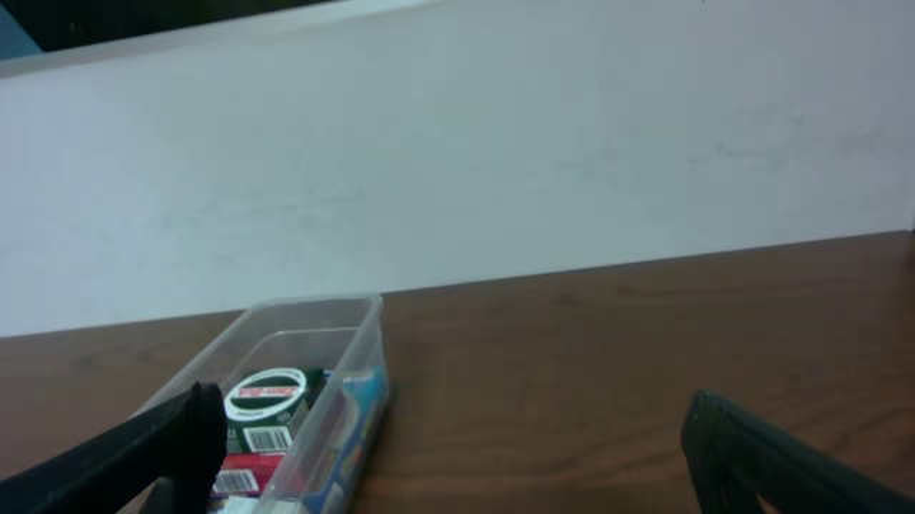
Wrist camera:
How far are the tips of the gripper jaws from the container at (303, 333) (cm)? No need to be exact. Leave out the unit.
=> 37
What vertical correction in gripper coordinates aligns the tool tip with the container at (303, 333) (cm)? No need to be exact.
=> down by 18
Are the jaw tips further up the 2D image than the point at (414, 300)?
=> no
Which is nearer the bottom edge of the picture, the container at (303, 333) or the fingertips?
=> the fingertips
